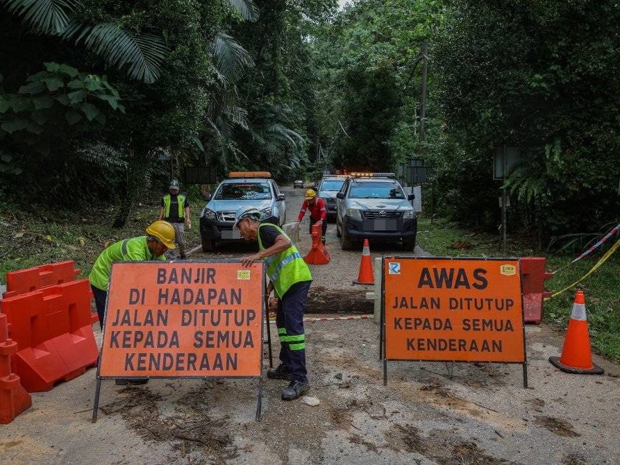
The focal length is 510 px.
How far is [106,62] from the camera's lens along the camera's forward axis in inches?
431

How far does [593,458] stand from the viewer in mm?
3393

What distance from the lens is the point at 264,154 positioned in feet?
118

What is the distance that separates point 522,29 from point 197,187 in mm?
18807

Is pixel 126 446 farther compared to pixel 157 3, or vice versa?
pixel 157 3

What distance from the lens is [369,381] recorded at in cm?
467

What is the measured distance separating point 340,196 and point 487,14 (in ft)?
17.4

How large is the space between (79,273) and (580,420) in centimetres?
557

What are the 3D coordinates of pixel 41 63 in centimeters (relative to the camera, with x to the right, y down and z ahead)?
(-630, -396, 1185)

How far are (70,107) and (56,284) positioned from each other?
235 inches

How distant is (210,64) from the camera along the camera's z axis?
12.7 metres

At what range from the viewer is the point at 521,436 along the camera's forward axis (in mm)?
3670

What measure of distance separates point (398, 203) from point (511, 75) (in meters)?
3.70

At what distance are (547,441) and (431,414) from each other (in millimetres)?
829

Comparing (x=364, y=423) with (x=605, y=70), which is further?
(x=605, y=70)

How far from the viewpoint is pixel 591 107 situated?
9830mm

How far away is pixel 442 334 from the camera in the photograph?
4.72 meters

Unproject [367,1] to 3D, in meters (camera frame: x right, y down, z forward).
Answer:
(3.37, -13.49, 29.68)

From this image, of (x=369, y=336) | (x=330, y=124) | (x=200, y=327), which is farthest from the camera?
(x=330, y=124)

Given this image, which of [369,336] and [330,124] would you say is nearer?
[369,336]

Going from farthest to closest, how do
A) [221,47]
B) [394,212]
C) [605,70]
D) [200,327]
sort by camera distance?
1. [221,47]
2. [394,212]
3. [605,70]
4. [200,327]

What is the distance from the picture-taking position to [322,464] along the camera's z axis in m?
3.29

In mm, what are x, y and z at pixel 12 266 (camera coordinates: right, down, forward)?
(-5166, 584, 8766)
